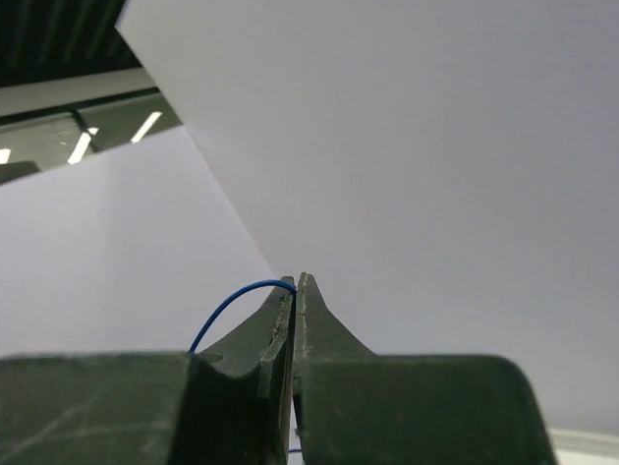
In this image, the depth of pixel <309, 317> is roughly 10.0 cm.
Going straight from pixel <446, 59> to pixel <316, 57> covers 22.9 cm.
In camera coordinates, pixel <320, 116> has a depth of 72.7 cm.
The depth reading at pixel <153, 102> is 385.6 cm.
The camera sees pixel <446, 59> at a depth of 54.4 cm.
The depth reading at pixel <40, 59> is 300.5 cm.
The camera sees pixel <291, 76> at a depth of 72.4 cm.
